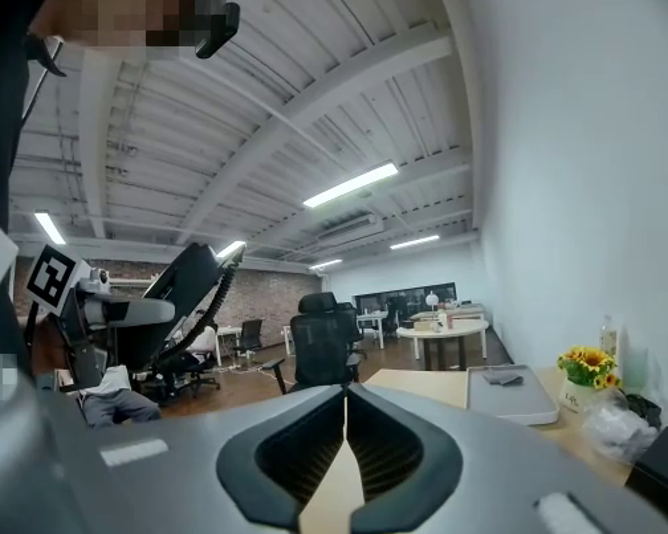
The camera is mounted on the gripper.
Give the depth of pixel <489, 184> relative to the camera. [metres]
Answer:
approx. 2.064 metres
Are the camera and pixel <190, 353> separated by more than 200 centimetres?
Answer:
yes
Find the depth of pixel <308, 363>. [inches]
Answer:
approx. 60.1 inches
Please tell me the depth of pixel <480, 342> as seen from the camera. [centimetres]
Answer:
approx. 300.7 centimetres
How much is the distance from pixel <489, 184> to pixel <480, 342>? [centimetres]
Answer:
approx. 275.2 centimetres
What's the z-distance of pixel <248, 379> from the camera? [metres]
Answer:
approx. 3.008 metres
